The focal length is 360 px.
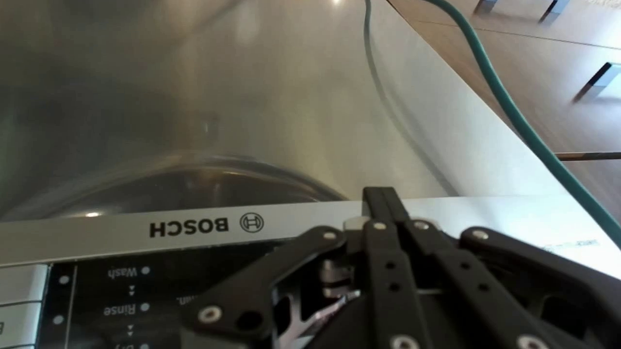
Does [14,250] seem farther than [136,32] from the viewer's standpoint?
No

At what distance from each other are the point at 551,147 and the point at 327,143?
0.26 metres

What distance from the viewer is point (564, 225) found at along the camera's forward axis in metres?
0.25

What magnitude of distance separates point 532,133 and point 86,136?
0.925ft

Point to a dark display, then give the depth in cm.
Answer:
(160,291), 14.1 cm

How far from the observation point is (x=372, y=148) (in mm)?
268

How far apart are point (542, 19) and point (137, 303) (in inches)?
32.32

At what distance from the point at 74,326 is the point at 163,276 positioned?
33 millimetres

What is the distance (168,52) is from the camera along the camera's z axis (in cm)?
28.0

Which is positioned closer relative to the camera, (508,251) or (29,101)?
(508,251)

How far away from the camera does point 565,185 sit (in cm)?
22.4

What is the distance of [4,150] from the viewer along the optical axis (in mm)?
180

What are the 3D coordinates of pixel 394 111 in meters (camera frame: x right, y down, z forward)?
(0.071, -0.056, 0.312)

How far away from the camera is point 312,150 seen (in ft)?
0.81

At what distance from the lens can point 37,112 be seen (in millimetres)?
203

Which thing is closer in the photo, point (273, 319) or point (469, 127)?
point (273, 319)

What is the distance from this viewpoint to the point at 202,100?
25.2 cm

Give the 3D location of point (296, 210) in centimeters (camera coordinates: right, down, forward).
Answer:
(-0.9, 1.8, 18.4)
